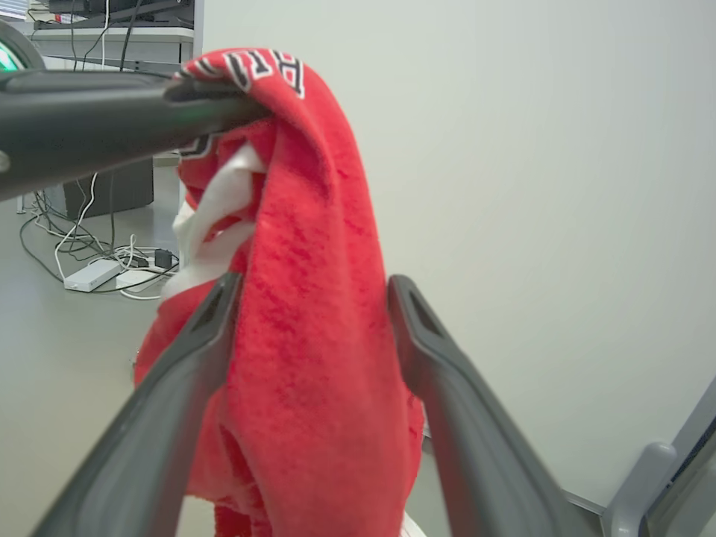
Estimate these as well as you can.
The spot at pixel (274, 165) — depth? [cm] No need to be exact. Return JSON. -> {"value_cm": 11}
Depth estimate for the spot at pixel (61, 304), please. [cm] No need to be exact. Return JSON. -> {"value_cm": 99}
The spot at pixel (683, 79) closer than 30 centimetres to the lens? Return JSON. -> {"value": false}
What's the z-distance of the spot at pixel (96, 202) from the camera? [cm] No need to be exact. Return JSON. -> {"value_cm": 166}
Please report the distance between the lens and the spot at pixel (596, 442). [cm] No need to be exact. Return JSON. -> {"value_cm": 63}
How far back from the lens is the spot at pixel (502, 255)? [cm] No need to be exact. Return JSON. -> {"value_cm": 60}
